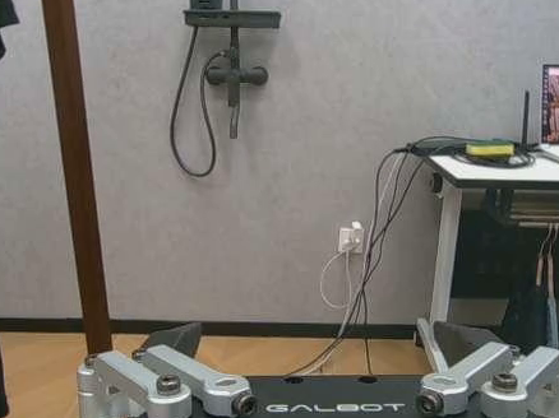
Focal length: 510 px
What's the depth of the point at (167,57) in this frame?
159.4 cm
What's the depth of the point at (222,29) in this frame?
155.4 cm
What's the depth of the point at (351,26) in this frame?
155.2 cm
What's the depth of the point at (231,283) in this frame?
181.0 cm
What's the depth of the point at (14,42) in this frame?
159.4 cm
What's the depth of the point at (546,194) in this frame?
134.7 cm
